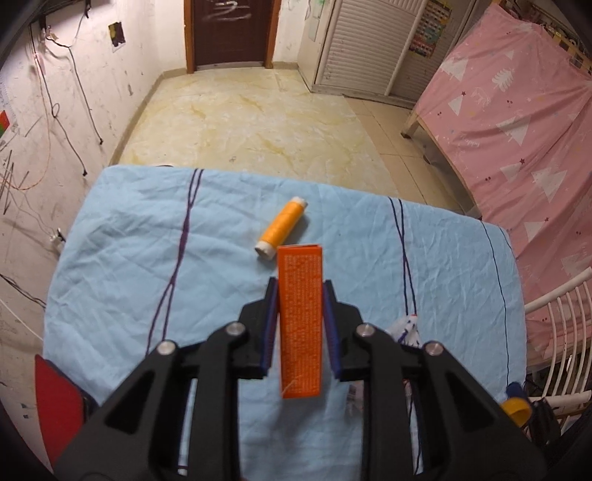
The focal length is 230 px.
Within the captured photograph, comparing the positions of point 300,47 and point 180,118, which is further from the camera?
point 300,47

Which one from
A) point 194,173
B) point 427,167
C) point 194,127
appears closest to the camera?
point 194,173

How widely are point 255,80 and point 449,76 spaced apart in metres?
1.665

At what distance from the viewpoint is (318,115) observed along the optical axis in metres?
1.592

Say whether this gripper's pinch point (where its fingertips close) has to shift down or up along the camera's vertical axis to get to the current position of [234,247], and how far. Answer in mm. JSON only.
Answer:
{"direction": "up", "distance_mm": 24}

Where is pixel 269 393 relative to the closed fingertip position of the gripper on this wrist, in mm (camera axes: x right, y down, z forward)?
(-21, 78, 1)

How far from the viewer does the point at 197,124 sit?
1.355m

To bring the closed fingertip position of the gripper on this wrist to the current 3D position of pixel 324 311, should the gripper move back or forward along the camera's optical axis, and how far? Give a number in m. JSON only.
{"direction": "back", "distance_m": 0.029}

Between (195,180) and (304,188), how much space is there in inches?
4.24

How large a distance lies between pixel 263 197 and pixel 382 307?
144mm

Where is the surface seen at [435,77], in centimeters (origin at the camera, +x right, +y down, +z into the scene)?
(99.3, -114.9, 115.0)

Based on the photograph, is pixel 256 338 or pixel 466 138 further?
pixel 466 138

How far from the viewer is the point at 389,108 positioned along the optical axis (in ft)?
6.239

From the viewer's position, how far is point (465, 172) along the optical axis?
114.4 cm

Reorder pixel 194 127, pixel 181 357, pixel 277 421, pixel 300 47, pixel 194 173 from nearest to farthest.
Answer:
1. pixel 181 357
2. pixel 277 421
3. pixel 194 173
4. pixel 194 127
5. pixel 300 47

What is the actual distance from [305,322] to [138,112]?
6.690 ft

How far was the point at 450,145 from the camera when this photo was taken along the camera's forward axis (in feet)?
4.021

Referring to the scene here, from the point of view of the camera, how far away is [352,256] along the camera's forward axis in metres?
0.194

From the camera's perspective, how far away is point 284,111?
5.067ft

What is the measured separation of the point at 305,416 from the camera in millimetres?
126

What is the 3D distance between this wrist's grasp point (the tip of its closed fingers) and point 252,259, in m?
0.062

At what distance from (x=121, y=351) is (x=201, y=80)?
235.1 centimetres

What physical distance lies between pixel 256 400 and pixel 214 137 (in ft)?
4.882

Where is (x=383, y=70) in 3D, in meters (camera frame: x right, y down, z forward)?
(0.771, -1.504, 1.598)

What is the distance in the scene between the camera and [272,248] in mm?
172

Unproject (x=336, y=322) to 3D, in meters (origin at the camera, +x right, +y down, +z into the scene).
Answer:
(0.014, 0.035, 0.084)

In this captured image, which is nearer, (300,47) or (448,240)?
(448,240)
